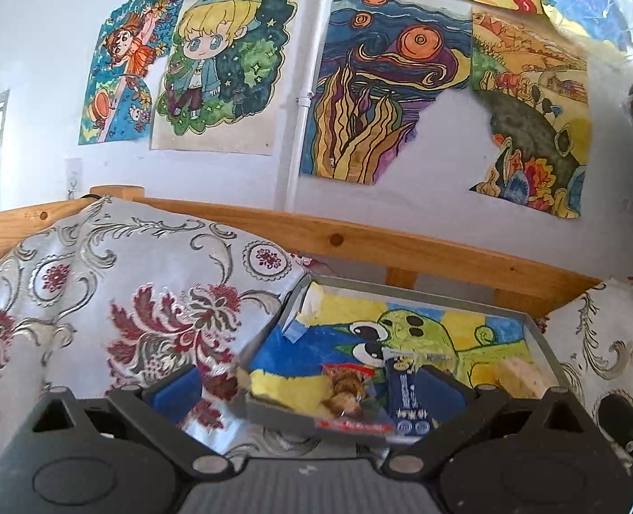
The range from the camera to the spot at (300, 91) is 0.530 meters.
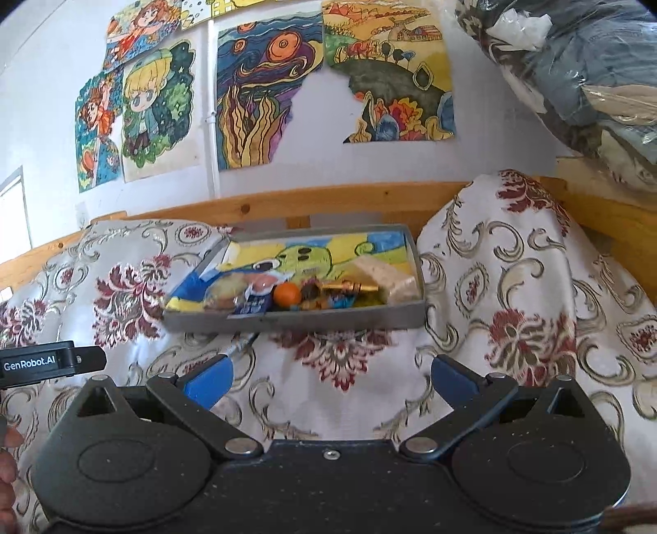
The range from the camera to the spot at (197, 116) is 0.604 meters.
